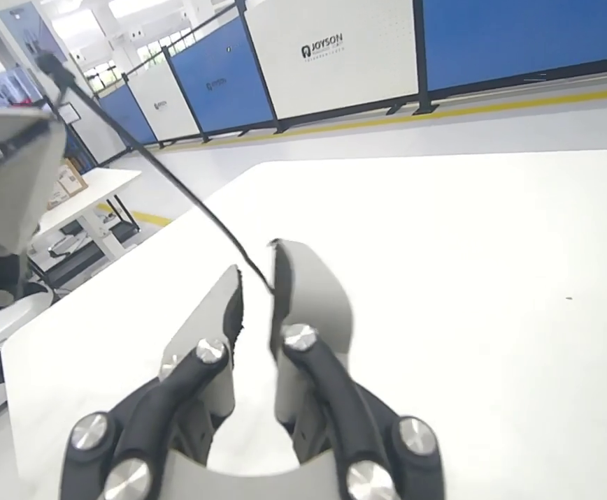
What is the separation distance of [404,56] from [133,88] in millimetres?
3524

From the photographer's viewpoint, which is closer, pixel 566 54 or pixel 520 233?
pixel 520 233

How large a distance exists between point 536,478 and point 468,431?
3.3cm

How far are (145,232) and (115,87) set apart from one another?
3.405 meters

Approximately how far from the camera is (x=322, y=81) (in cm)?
264.6

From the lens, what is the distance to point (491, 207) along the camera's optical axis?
349mm

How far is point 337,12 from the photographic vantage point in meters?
2.286

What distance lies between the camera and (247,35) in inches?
108.06

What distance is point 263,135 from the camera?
10.388 feet

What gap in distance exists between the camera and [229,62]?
3.015 m

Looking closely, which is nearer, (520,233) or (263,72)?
(520,233)

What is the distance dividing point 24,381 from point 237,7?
3.151 metres

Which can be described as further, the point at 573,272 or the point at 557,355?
the point at 573,272

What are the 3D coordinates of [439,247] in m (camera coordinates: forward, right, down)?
(0.323, 0.128, -0.001)

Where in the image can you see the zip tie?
[172, 177]

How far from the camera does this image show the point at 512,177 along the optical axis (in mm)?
378

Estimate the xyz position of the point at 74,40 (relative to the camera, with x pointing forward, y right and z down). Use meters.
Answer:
(4.358, -3.344, -3.063)

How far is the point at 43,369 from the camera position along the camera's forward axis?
0.331 m
